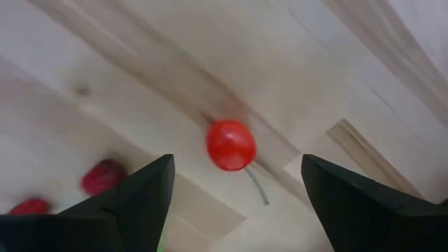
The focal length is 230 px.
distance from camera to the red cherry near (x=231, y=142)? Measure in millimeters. Approximately 107 mm.
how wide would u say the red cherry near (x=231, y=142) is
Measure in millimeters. Approximately 24 mm.
